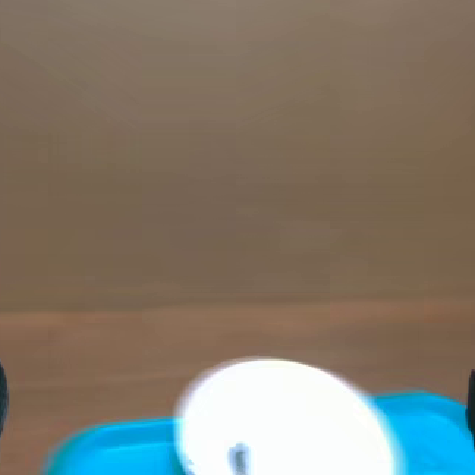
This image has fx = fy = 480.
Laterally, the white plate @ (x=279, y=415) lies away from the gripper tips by 4 cm to the right.
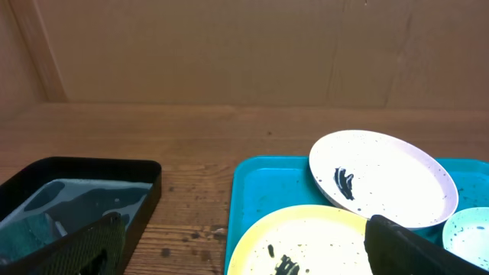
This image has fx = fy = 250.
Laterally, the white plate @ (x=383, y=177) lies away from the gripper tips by 20 cm to the right.
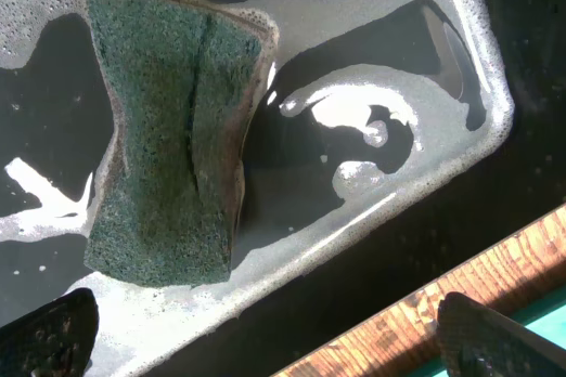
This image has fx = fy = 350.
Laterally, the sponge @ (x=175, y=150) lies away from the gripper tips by 3 cm to the left.
